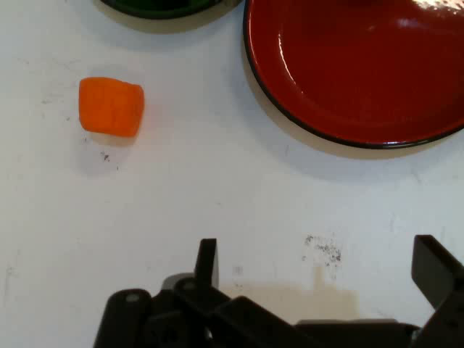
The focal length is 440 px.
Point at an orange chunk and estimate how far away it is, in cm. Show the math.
Position in the image: (111, 106)
Edge pixels: (78, 101), (143, 113)
Apparent size = √((143 − 78)² + (113 − 101)²) = 66 px
Physical size ≈ 5.9 cm
Depth = focal length × physical size ÷ apparent size = 440 × 5.9 ÷ 66 = 39.3 cm
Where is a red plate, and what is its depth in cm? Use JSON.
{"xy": [348, 65], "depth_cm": 41.1}
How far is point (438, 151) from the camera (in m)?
0.39
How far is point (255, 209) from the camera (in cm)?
41.1
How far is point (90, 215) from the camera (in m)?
0.44
